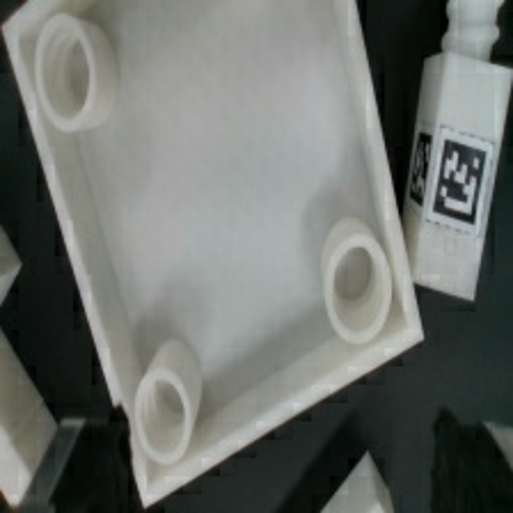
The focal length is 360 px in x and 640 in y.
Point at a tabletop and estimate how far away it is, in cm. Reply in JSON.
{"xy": [218, 218], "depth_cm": 21.4}
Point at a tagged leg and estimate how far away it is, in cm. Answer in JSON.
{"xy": [459, 166], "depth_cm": 17.1}
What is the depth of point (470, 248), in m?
0.175
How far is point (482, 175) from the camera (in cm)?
17.0
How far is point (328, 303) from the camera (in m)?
0.187
